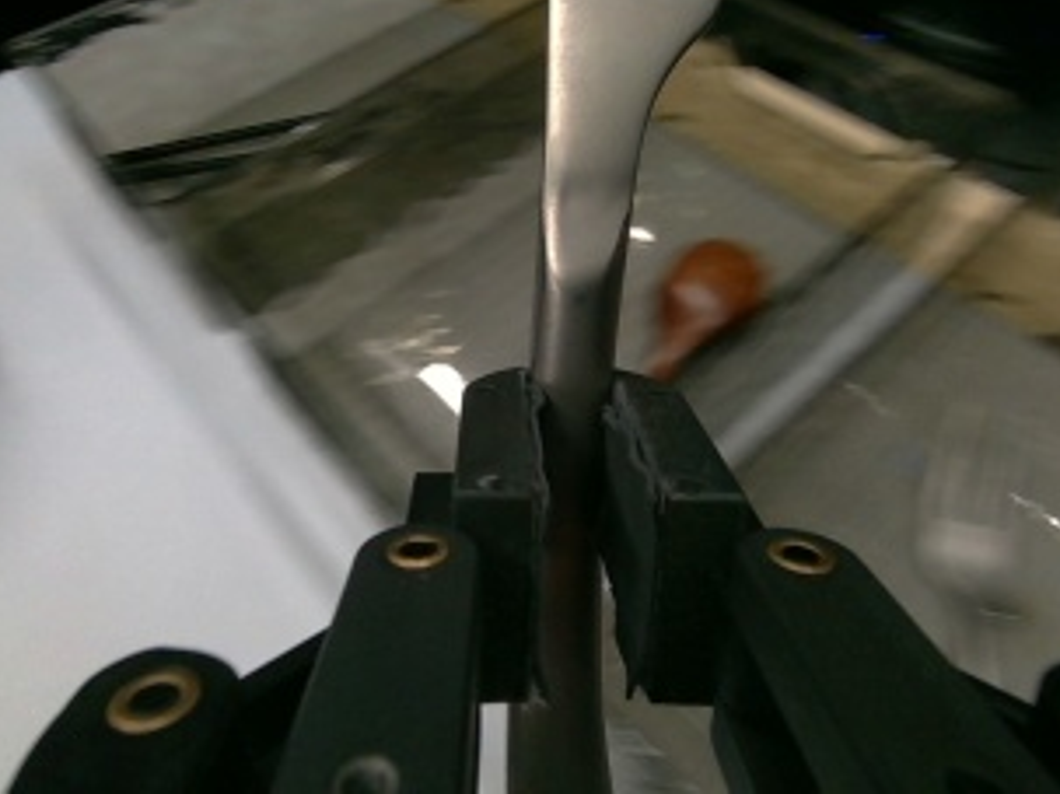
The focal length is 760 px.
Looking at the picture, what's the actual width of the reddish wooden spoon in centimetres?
~3.0 cm
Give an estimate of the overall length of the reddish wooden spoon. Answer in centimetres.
~5.4 cm
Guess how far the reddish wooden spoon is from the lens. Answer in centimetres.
~31.2 cm
